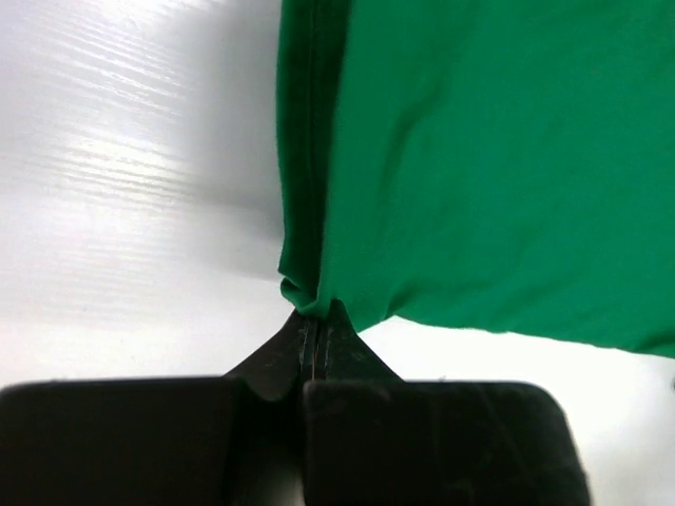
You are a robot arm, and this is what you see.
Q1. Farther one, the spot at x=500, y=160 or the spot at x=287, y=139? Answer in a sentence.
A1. When the spot at x=500, y=160 and the spot at x=287, y=139 are compared by camera distance, the farther is the spot at x=500, y=160.

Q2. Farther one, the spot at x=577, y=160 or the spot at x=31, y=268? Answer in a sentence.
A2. When the spot at x=577, y=160 and the spot at x=31, y=268 are compared by camera distance, the farther is the spot at x=577, y=160.

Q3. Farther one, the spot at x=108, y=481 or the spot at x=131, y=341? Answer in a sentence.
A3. When the spot at x=108, y=481 and the spot at x=131, y=341 are compared by camera distance, the farther is the spot at x=131, y=341.

